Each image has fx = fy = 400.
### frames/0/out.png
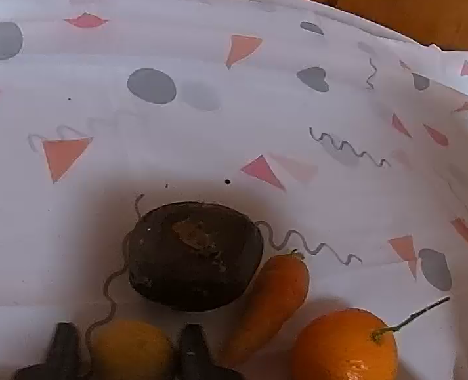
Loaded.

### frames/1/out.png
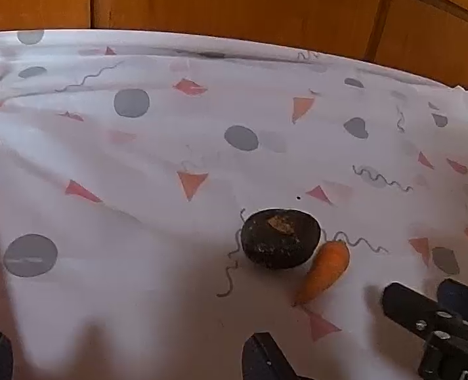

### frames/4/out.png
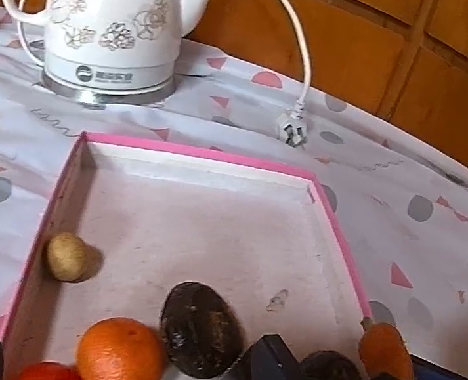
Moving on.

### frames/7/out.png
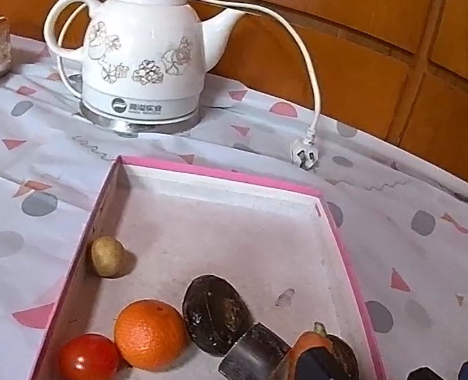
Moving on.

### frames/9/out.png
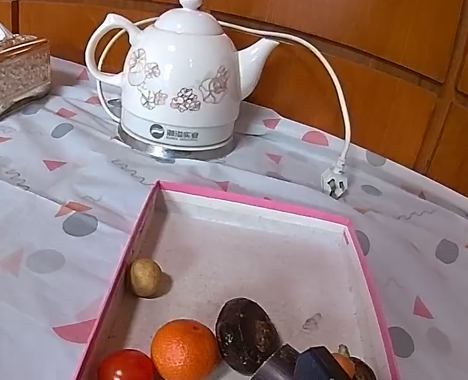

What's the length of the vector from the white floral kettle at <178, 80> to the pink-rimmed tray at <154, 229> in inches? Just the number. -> 7.0
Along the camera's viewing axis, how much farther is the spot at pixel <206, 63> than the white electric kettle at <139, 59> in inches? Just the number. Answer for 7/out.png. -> 2.4
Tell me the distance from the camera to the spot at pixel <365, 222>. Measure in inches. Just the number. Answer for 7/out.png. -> 15.0
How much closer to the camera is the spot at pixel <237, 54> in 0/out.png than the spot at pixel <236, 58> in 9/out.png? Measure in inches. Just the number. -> 7.4
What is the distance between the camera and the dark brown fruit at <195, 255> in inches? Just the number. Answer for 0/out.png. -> 5.1
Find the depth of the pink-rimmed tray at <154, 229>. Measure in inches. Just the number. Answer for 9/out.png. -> 13.1
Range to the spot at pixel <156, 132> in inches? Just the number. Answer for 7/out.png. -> 17.8
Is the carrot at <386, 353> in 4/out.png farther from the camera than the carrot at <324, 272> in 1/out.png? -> Nope.
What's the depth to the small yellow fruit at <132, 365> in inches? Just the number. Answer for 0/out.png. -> 3.8
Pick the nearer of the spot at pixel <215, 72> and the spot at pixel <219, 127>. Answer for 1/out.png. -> spot at pixel <219, 127>
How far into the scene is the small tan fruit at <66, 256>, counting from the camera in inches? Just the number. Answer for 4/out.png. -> 7.5
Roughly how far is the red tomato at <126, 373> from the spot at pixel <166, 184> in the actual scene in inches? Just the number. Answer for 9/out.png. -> 7.8
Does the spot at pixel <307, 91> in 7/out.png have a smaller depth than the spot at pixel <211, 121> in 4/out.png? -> Nope.
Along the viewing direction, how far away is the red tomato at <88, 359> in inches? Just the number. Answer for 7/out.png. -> 6.8
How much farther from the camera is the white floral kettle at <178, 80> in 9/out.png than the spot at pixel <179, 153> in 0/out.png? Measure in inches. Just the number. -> 8.8
